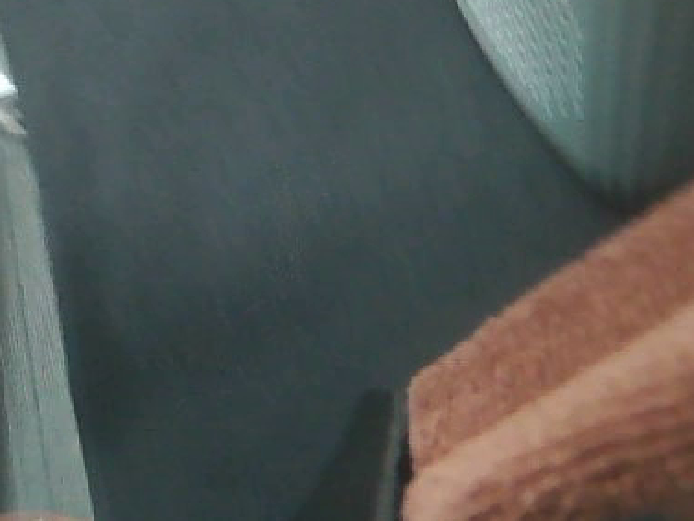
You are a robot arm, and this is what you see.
Give the depth of the spot at pixel (x=367, y=370) relative to the camera. Use a full sentence.
The camera depth at the spot at pixel (x=367, y=370) is 0.364m.
So how far away from us is the spot at pixel (x=181, y=188) in this picture? Use a full sentence.
The z-distance from the camera to the spot at pixel (x=181, y=188) is 0.430m.
Is the spot at pixel (x=127, y=372) less than 0.23m from the camera? (yes/no)
No.
How far into the scene is the spot at pixel (x=166, y=251), counting from the camera? Use a full sentence.
From where the picture was taken, the spot at pixel (x=166, y=251) is about 0.413m away.
